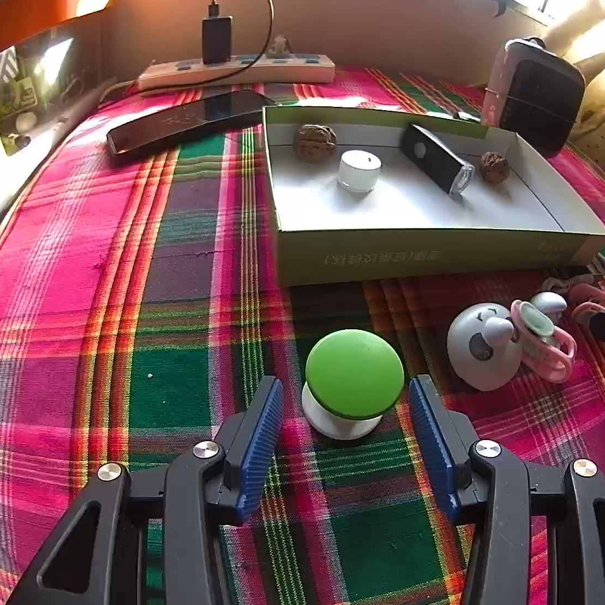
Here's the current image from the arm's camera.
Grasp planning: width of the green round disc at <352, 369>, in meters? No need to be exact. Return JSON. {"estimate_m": 0.03}
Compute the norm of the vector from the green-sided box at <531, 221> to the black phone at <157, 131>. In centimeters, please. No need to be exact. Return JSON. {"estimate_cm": 32}
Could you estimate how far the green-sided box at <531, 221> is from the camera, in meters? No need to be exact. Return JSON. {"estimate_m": 0.24}
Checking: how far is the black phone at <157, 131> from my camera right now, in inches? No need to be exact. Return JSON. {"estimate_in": 9}
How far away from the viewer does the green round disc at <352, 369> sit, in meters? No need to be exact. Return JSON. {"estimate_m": 0.11}
